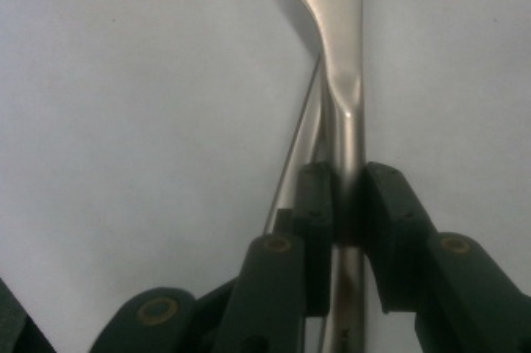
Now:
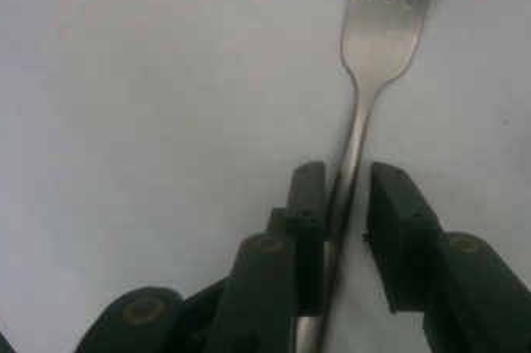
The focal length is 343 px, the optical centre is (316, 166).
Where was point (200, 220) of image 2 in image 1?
[175, 105]
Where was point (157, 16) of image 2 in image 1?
out of view
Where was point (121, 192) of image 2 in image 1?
[91, 70]
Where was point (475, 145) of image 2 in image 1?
[463, 41]
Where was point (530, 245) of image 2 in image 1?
[510, 148]
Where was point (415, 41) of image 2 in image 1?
out of view
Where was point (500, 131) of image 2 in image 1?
[489, 28]
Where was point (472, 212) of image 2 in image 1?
[455, 111]
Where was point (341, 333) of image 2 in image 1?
hidden
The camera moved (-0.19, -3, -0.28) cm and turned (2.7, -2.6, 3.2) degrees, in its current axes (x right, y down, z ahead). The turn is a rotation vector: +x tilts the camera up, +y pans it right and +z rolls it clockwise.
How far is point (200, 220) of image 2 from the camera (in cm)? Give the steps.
Match in image 1: (175, 105)
Lens distortion: small
With the camera's turn undone = (175, 105) rotated by (-2.7, 2.6, -3.2) degrees = (191, 130)
Shift in y = 130 - 220 = -90 px
Pixels from centre = 130 - 166 = -36 px
Depth = (focal length * move down - pixels from centre * move ahead) / shift = (343 * (-3) - (-36) * (-0.28)) / (-90) = (-1029 - 10.08) / (-90) = -1039.08 / (-90) = 11.5 cm
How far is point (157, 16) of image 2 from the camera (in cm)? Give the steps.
Match in image 1: out of view, so can't triangulate
Depth ~ 11.1 cm
